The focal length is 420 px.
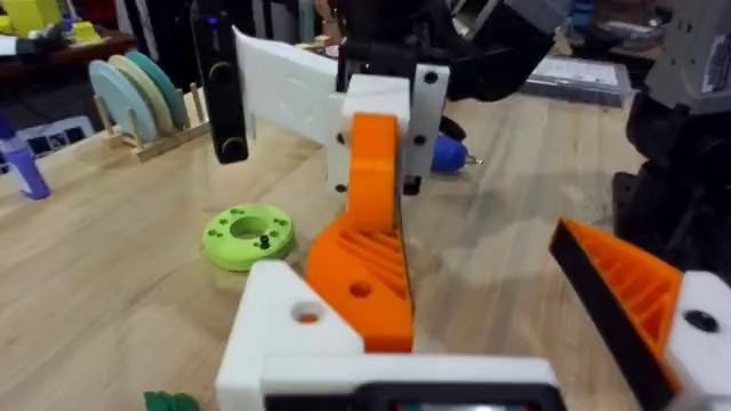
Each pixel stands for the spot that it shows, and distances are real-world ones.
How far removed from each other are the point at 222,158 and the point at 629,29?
1510 millimetres

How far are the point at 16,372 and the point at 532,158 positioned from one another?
0.61 metres

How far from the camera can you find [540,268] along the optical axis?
0.41 meters

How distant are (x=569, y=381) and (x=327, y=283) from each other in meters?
0.26

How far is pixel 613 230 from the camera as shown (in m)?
0.46

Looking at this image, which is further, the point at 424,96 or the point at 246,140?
the point at 246,140

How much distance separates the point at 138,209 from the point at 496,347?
0.40 metres

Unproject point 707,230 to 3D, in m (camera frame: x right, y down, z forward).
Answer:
(0.322, 0.019, 0.387)

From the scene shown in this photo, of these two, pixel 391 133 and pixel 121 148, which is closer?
pixel 391 133

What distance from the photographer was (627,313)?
0.12 meters

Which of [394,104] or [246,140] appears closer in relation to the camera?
[394,104]

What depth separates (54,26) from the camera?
1.25 metres

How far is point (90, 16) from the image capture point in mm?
2656

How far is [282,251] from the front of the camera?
40.7 centimetres

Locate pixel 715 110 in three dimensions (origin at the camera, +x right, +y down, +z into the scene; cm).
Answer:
(27.2, -7.7, 32.1)

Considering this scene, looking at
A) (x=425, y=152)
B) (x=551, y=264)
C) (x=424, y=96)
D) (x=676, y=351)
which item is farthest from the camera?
(x=551, y=264)

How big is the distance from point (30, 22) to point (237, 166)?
1.24 m

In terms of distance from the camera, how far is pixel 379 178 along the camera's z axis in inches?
6.74

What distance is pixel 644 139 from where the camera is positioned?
379 millimetres

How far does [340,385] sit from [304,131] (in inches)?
9.19

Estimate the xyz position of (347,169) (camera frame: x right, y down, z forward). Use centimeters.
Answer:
(-0.9, -2.6, 26.8)

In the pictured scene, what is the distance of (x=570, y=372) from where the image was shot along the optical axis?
32.2cm

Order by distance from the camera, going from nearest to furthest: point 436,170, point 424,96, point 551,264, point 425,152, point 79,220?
1. point 424,96
2. point 425,152
3. point 551,264
4. point 79,220
5. point 436,170
